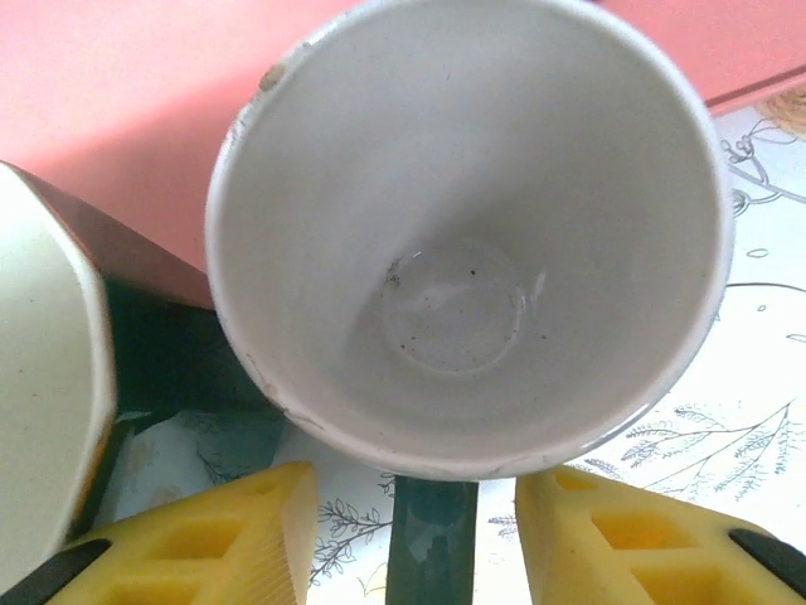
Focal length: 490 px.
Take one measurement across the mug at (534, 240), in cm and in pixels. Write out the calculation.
Physical span ≈ 7.1 cm
Opposite edges: (205, 240), (733, 240)
Apparent span = 733 - 205 = 528 px
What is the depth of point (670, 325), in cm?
6.8
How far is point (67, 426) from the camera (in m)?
0.063
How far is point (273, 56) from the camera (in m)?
0.199
